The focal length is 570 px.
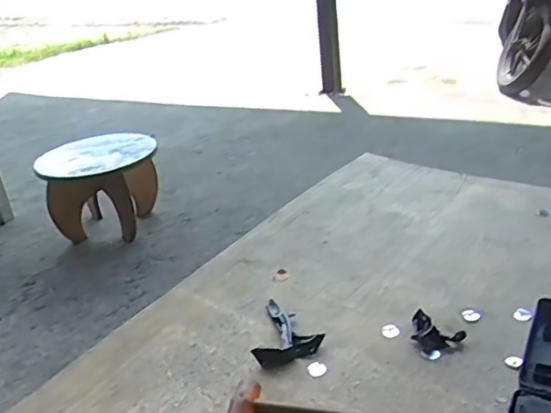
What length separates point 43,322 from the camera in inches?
55.49

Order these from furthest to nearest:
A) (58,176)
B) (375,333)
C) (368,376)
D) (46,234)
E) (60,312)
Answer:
(46,234)
(58,176)
(60,312)
(375,333)
(368,376)

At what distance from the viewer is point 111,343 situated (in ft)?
4.178

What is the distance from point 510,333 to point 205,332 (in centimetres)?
64.6

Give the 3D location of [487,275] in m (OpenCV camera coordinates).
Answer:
(0.486, 0.158, 1.318)

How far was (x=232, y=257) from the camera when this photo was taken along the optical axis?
1500mm

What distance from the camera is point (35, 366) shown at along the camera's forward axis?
49.02 inches

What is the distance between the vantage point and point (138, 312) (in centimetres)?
138.2

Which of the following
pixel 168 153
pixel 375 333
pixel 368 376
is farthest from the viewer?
pixel 168 153

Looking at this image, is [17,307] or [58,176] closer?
[17,307]

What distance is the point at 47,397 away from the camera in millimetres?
1147

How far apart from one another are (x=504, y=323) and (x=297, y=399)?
1.519ft

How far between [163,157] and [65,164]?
1.595ft

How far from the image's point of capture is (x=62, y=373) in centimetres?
119.9

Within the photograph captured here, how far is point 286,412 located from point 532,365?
46.6cm

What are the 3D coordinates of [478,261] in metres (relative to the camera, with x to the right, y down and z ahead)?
(0.478, 0.130, 1.353)

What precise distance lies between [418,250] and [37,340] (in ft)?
3.092

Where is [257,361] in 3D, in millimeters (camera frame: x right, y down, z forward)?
(-36, 316, 1171)

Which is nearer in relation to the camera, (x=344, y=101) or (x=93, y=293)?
(x=93, y=293)

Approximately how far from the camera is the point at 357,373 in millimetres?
1130

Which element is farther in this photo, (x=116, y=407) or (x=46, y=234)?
(x=46, y=234)

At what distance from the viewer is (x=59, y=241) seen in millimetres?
1805

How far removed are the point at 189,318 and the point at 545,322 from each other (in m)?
0.761
